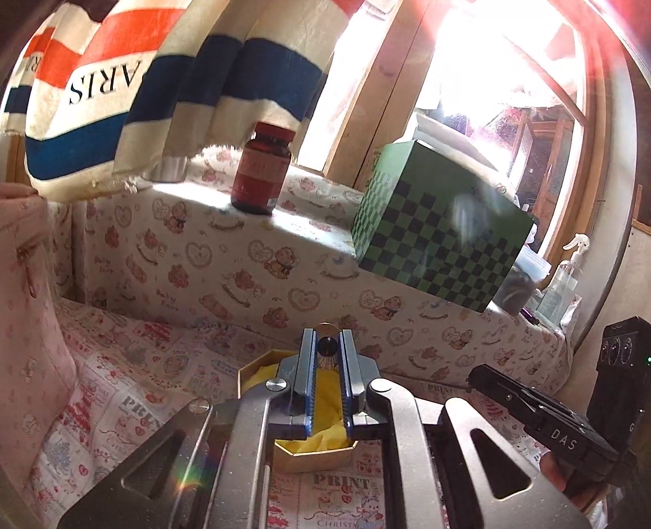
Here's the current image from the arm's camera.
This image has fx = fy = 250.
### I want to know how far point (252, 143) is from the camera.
The z-distance from the camera to point (252, 143) is 23.6 cm.

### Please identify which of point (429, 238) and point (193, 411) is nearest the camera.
Out of point (429, 238) and point (193, 411), closest to the camera is point (193, 411).

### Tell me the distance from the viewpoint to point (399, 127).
The camera sees point (399, 127) at a depth of 34.8 cm.

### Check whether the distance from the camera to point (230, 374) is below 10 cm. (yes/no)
No.

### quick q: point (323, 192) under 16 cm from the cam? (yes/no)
No.

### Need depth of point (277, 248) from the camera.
Point (277, 248) appears at a camera distance of 25.9 cm.

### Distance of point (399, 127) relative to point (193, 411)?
The actual distance between point (193, 411) and point (399, 127) is close to 43.2 cm.

